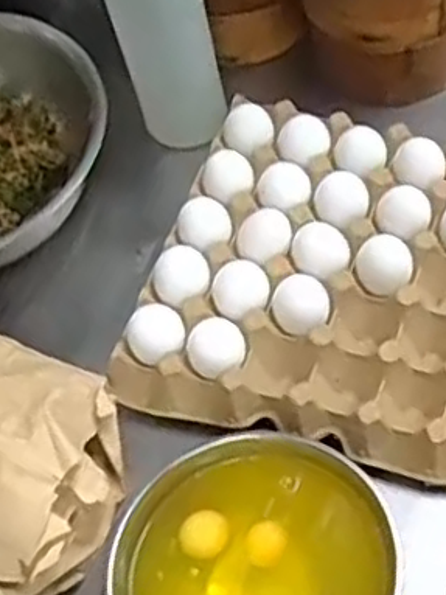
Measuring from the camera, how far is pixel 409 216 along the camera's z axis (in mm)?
659

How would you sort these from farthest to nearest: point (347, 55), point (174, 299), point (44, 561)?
point (347, 55) → point (174, 299) → point (44, 561)

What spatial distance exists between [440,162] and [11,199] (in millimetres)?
353

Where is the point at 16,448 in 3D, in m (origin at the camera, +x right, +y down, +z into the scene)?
(-0.124, 0.092, 0.555)

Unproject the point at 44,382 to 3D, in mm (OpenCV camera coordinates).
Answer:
(-112, 55, 584)

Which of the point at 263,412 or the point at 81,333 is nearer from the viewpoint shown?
the point at 263,412

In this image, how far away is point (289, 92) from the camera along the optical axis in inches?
32.22

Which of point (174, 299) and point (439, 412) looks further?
point (174, 299)

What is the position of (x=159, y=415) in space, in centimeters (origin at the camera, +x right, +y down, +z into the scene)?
(-4.5, 8.5, 64.5)

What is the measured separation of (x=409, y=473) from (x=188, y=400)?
0.163 m

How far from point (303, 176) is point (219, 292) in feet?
0.387

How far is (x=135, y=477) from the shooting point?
640mm

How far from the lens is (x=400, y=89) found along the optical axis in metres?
0.767

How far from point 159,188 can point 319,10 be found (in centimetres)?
19.5

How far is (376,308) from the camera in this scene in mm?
641

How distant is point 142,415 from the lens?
649mm

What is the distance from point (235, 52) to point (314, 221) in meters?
0.223

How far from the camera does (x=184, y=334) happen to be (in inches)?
25.39

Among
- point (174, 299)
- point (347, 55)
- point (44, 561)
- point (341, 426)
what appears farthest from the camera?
point (347, 55)

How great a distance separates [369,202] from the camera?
2.230 ft

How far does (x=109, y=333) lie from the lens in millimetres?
766

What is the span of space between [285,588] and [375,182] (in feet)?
1.042

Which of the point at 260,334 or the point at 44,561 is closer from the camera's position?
the point at 44,561
